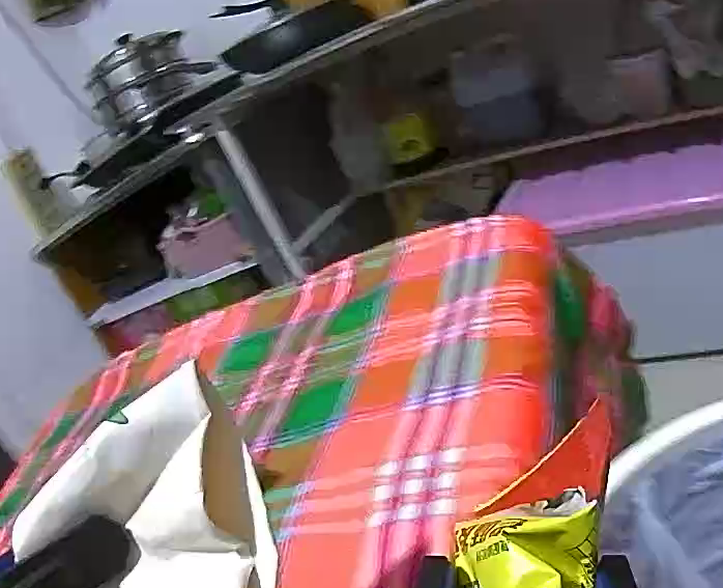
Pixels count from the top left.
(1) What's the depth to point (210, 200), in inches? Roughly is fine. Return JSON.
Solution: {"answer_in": 49}
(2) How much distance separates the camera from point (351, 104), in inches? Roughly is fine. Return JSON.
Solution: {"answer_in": 52}
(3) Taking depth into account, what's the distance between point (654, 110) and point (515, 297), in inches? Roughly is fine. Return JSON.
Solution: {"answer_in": 33}
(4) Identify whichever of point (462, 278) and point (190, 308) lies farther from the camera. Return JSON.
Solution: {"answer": "point (190, 308)"}
